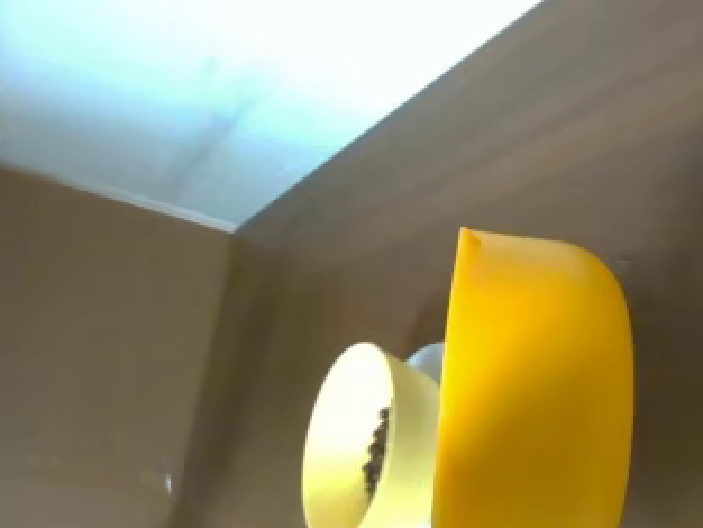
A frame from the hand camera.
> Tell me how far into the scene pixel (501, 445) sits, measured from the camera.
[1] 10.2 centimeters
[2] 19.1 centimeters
[1]
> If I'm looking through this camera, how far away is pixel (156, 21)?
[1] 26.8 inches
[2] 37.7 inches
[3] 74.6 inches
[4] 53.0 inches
[1]
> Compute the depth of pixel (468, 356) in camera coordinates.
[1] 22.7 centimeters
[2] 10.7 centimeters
[2]
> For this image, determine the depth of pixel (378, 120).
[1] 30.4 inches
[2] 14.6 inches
[1]
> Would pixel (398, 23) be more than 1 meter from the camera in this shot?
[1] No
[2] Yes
[1]
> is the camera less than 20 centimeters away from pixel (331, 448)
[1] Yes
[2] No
[2]
